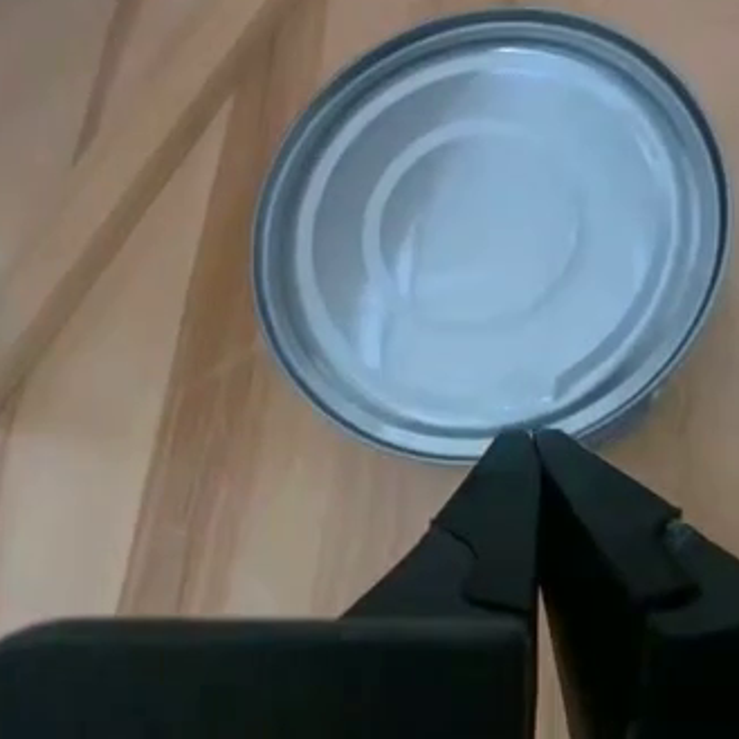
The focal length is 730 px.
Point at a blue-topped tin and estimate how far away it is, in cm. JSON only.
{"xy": [495, 234], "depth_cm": 12.7}
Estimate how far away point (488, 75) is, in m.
0.128
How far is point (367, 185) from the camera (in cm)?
13.0
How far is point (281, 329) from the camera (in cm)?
12.7
